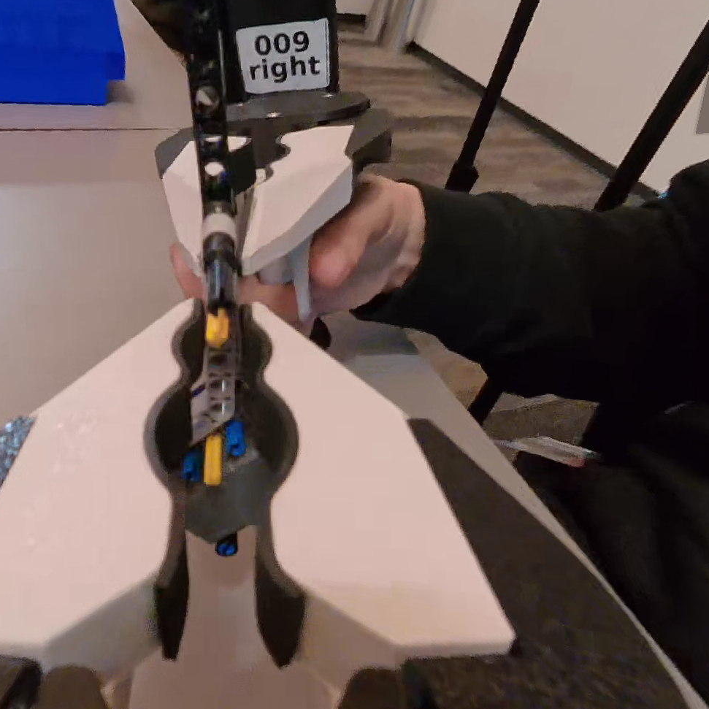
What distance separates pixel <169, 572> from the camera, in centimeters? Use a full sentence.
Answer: Relative to the camera, pixel <169, 572> sits at a depth of 6.7 cm.
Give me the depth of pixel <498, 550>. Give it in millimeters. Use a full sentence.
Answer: Pixel <498, 550> appears at a camera distance of 80 mm.
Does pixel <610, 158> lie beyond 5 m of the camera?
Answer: No.
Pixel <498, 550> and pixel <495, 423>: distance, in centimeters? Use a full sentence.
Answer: Between pixel <498, 550> and pixel <495, 423>, the distance is 147.4 cm.
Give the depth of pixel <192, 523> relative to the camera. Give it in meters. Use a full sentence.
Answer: The distance from the camera to pixel <192, 523> is 0.143 m.
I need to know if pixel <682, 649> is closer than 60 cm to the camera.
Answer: Yes.
